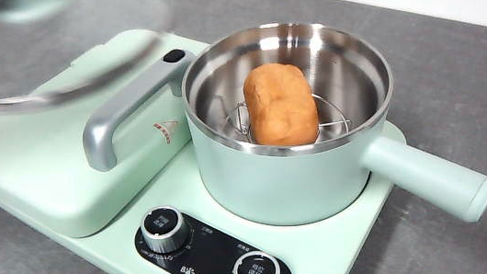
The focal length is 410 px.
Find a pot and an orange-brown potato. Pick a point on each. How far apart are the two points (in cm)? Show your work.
Pot: pixel (290, 173), depth ≈ 28.5 cm
Orange-brown potato: pixel (280, 103), depth ≈ 30.6 cm
Difference in the image plane ≈ 5.3 cm
Depth difference = 30.6 − 28.5 = 2.1 cm
Total distance = √(difference in the image plane² + depth difference²) = √(5.3² + 2.1²) = 5.7 cm
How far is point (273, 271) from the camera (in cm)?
28.7
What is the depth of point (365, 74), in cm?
33.7
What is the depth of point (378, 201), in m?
0.343
